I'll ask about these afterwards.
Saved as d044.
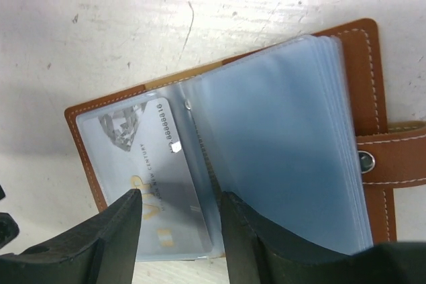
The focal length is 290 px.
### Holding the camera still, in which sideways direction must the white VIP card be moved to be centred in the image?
right

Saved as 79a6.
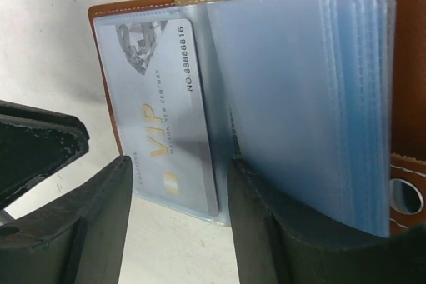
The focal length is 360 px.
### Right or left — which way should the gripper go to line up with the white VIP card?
left

